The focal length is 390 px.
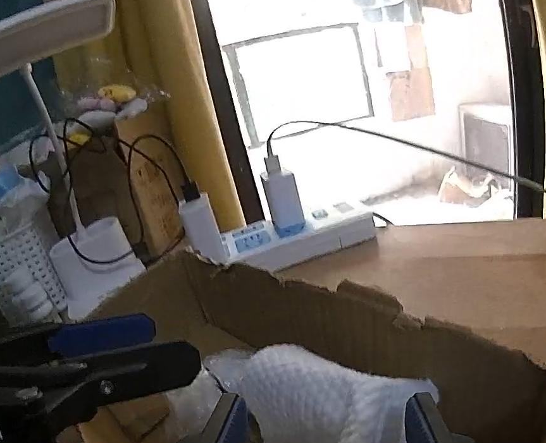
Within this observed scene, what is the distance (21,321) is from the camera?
36.3 centimetres

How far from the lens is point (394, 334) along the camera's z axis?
0.510 feet

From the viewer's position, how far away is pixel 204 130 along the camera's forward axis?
0.54 metres

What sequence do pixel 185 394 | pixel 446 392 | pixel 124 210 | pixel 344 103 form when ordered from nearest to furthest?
pixel 446 392 < pixel 185 394 < pixel 124 210 < pixel 344 103

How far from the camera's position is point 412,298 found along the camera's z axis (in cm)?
27.2

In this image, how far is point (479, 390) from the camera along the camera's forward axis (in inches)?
5.06

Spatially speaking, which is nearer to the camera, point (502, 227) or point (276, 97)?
point (502, 227)

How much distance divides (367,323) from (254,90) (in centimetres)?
201.6

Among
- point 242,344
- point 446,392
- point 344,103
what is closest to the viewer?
point 446,392

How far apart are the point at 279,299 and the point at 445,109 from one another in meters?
1.95

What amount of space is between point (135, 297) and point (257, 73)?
1928 millimetres

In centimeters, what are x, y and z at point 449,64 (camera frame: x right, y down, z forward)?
(74.3, -73.6, 151.8)

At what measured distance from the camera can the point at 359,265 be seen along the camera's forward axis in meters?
0.34

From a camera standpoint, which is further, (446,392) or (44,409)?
(446,392)

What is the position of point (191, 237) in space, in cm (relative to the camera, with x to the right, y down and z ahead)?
(-7.2, 1.3, 33.8)

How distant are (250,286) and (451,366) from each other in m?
0.13

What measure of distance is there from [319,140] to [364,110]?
0.968ft

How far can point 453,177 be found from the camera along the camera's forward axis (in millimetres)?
2100

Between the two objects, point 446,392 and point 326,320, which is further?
point 326,320

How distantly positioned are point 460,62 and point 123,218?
61.57 inches

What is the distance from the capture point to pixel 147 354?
13.0 centimetres

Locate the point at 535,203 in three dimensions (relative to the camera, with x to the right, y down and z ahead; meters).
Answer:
(0.801, -0.093, 1.015)

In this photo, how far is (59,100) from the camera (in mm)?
527
